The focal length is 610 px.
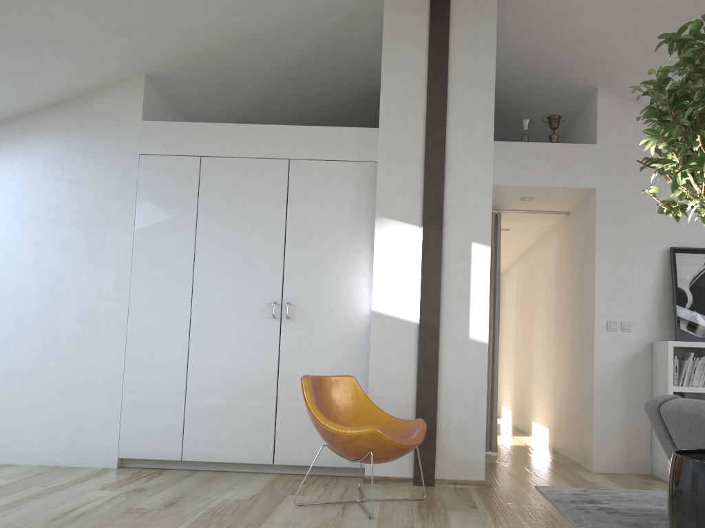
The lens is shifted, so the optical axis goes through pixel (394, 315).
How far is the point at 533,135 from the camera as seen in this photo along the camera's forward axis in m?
6.44

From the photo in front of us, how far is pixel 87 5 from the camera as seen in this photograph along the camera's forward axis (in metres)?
3.62

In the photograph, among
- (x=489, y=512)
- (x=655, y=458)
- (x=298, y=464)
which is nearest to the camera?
(x=489, y=512)

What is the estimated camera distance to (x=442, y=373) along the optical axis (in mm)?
4124

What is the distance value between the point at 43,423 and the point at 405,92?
11.3 feet

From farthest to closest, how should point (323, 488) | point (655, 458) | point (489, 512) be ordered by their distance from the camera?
point (655, 458) > point (323, 488) > point (489, 512)

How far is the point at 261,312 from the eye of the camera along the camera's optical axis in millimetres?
4324

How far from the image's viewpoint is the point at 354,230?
14.3ft

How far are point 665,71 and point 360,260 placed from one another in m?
2.51

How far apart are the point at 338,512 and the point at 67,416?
2263mm

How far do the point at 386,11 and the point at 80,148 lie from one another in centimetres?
242

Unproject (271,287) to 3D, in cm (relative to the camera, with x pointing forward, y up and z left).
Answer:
(434, 19, 87)

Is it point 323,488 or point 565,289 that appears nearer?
point 323,488

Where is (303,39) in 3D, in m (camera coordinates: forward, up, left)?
(4.74, 2.14, 0.70)

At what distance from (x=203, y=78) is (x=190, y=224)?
4.18ft

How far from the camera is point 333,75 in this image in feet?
17.8

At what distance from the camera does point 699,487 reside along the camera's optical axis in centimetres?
184

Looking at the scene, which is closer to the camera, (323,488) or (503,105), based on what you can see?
(323,488)

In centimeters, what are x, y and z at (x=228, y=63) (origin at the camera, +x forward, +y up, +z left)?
(471, 194, 128)

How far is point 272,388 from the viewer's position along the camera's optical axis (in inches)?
169

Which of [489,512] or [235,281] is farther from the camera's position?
[235,281]

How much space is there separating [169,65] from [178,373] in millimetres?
2251

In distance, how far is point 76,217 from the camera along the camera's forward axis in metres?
4.40
